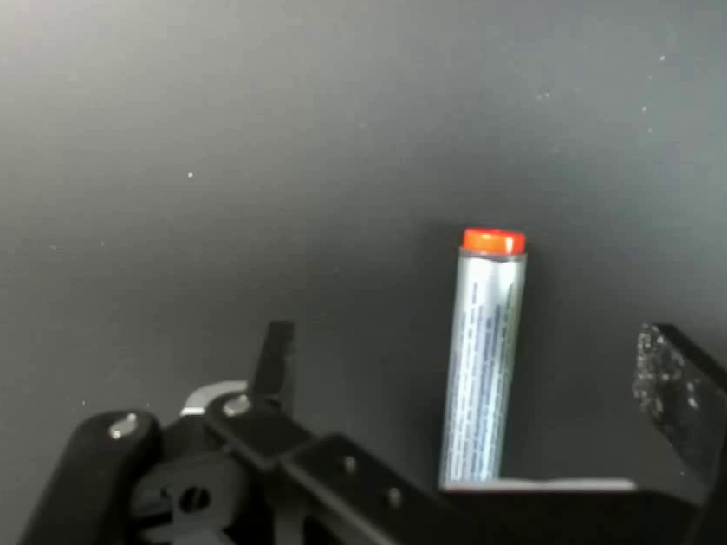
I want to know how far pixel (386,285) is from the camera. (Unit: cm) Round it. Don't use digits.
Twenty centimetres.
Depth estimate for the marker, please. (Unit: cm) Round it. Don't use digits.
Eighteen centimetres.
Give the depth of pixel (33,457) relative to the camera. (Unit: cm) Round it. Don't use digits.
Twenty-one centimetres.
